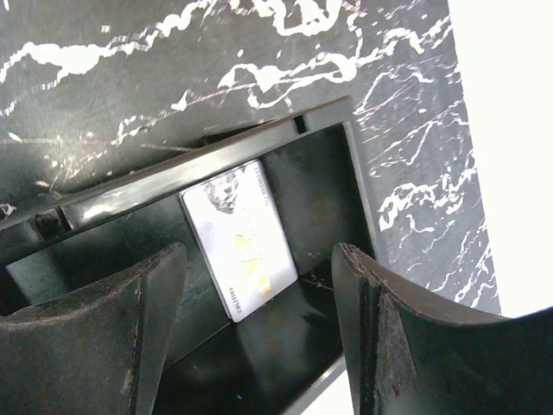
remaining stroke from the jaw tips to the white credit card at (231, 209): 1.8 in
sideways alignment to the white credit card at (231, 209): 0.7 in left
